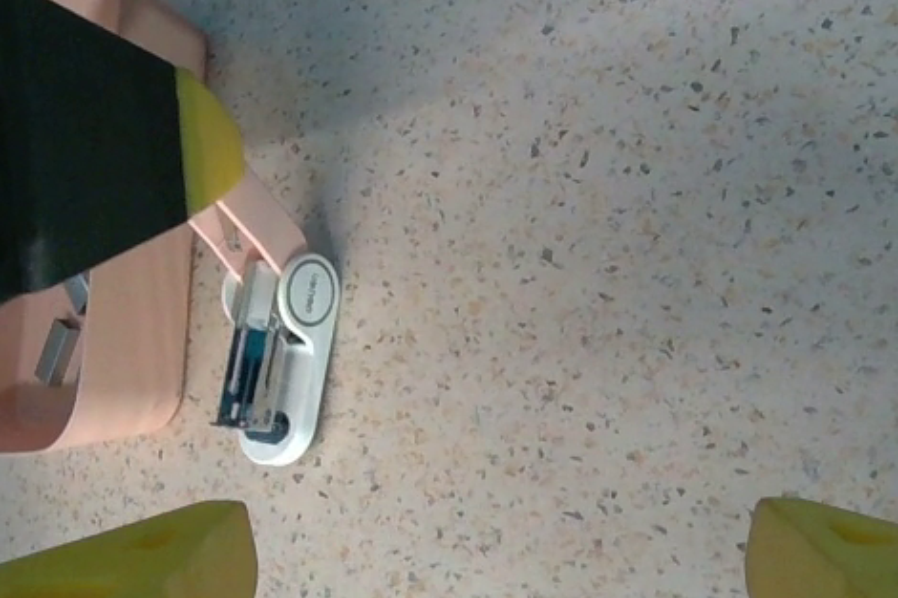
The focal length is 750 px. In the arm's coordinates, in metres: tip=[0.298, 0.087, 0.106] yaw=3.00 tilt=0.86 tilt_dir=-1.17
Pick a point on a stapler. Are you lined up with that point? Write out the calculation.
Stapler: pixel (281, 367)
Going straight down, the gripper lands at: (711, 494)
Error right in the image: about -0.125 m
Error up in the image: about 0.035 m
Image right, in the arm's axes = (cos(yaw), sin(yaw)) = (cos(3.00), sin(3.00)) = (-0.990, 0.141)
Image up, in the arm's axes = (-sin(yaw), cos(yaw)) = (-0.141, -0.990)
Move = error right * image right + error up * image up = -0.125 * (-0.990, 0.141) + 0.035 * (-0.141, -0.990) = (0.119, -0.052) m
Target = tip + move = (0.298, 0.087) + (0.119, -0.052) = (0.417, 0.035) m
Length of the move = sqrt(0.119^2 + (-0.052)^2) = 0.130 m
Lined up (within 0.02 m)? 0.130 >= 0.02, so no
